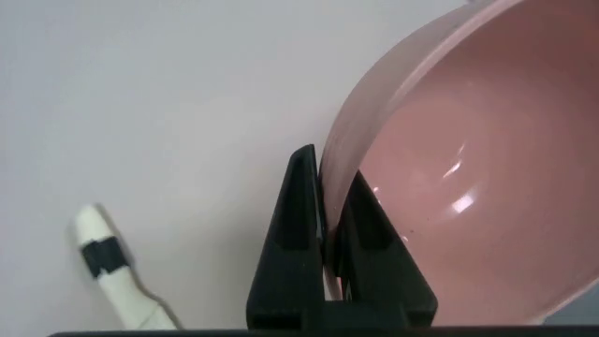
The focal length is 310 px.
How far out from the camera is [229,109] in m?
0.320

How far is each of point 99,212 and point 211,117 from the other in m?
0.131

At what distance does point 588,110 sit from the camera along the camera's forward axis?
125 mm

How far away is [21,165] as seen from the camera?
249 mm

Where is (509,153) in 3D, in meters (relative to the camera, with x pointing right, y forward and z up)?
(0.102, 0.146, 0.009)

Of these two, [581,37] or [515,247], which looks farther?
[515,247]

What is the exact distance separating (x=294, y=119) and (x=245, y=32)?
15.4 cm

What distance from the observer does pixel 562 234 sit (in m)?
0.139

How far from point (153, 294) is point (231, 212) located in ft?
0.273

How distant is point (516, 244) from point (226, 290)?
0.187 m

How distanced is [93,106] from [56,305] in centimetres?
18.0

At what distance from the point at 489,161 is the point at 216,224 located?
0.198m

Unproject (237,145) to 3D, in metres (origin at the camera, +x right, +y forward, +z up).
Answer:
(-0.060, 0.298, 0.026)

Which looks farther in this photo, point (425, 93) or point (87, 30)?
point (87, 30)

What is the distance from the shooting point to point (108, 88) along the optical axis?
306 millimetres

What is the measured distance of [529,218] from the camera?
0.146 meters

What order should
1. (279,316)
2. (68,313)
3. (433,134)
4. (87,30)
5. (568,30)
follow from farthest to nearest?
(87,30), (68,313), (433,134), (568,30), (279,316)

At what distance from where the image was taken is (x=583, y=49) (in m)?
0.108

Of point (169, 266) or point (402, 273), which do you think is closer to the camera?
point (402, 273)

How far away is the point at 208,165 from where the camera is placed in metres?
0.281

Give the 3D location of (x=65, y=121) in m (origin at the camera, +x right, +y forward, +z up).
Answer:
(-0.213, 0.278, 0.047)

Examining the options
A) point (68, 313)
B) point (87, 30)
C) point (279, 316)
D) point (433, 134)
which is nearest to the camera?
point (279, 316)

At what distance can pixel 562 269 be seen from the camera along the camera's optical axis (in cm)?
13.6
